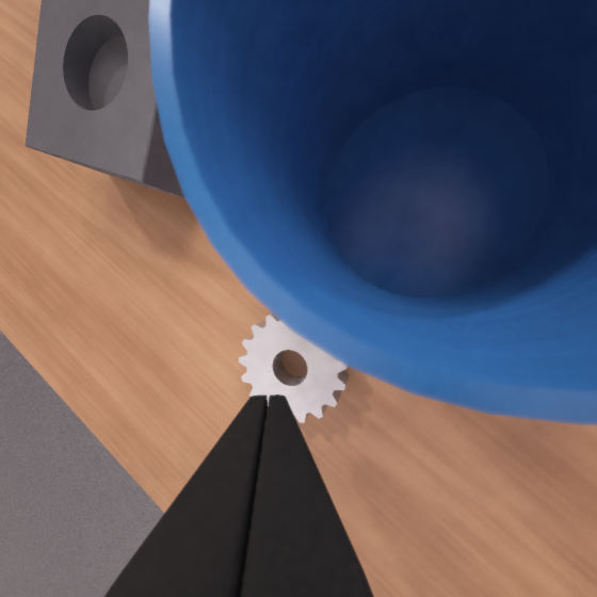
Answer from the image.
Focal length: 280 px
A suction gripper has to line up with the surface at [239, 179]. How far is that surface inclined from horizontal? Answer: 90 deg
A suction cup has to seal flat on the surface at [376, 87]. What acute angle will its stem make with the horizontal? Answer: 0 deg
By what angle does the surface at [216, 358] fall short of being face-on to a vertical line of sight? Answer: 0 deg
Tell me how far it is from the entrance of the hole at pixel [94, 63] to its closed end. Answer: 1.0 centimeters
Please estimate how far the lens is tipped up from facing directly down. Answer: 18 deg
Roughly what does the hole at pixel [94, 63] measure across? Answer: 3.1 centimeters
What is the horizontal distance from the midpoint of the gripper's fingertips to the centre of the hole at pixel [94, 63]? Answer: 13.5 centimeters
